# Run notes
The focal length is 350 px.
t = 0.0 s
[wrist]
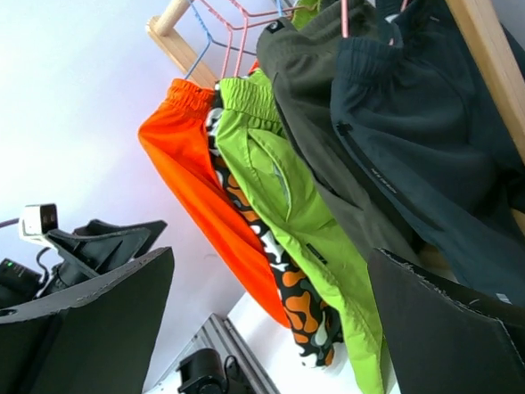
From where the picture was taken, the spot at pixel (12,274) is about 18.7 inches away.
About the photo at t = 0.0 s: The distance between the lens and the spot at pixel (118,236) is 18.2 inches.
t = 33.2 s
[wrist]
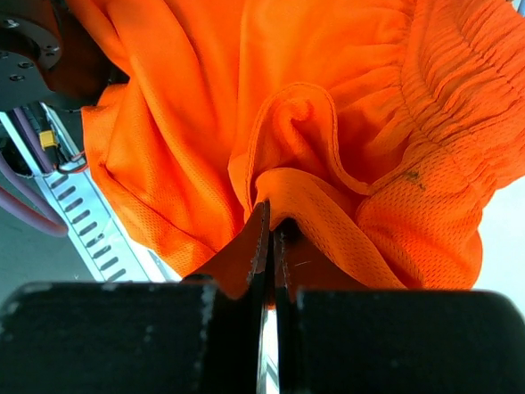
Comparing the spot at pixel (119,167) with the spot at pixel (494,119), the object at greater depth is the spot at pixel (119,167).
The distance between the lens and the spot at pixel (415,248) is 4.7 inches.
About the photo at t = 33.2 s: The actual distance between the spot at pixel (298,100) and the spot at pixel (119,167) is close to 3.3 inches.
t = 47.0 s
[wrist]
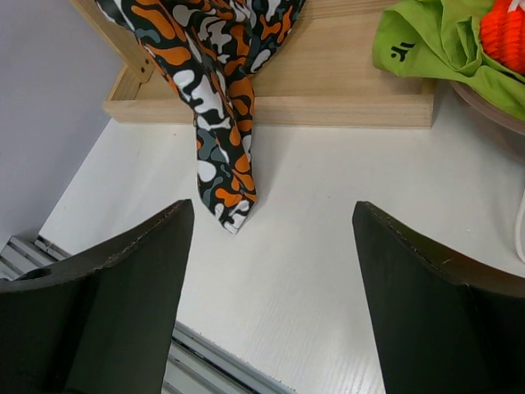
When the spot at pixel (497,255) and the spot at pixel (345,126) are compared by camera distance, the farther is the spot at pixel (345,126).
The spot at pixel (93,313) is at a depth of 2.9 inches.
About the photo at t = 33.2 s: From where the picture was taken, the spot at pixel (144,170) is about 6.1 inches away.
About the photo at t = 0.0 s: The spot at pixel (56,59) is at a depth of 27.4 inches.
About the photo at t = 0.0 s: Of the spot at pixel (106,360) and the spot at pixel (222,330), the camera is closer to the spot at pixel (106,360).
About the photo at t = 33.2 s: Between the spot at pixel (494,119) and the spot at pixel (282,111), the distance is 2.9 inches.
